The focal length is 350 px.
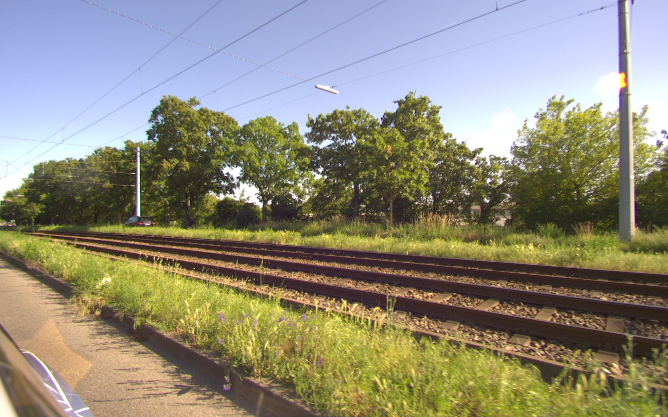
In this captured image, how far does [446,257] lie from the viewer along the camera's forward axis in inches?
381

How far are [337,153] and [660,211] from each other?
67.2 feet

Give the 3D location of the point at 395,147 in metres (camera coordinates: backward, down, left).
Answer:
(-19.79, -3.33, -3.81)

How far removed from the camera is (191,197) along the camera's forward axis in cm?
3636

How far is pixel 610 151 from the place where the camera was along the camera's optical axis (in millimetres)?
19600

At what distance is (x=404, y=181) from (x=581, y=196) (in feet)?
33.8

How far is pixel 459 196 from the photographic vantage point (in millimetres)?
25593

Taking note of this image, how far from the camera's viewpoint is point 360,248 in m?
11.6

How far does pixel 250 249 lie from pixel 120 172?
4379 cm

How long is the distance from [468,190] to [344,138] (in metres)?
10.3

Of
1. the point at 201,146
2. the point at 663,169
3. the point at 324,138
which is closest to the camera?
the point at 663,169

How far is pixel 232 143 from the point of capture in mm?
32807

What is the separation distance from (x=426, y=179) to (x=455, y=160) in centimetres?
730

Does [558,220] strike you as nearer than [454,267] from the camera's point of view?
No

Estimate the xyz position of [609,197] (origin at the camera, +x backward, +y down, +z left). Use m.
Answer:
(-19.14, -0.51, -15.44)

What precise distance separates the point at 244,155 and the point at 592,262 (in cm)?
2756

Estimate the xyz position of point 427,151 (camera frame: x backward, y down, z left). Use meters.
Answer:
(-23.04, -3.60, -6.51)

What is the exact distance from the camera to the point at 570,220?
1933 cm

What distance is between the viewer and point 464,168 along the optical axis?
80.2 ft

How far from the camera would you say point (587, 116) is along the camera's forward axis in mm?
21860

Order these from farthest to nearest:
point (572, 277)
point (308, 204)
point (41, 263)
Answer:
point (308, 204), point (41, 263), point (572, 277)

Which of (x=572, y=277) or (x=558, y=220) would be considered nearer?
(x=572, y=277)

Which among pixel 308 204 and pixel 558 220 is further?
pixel 308 204
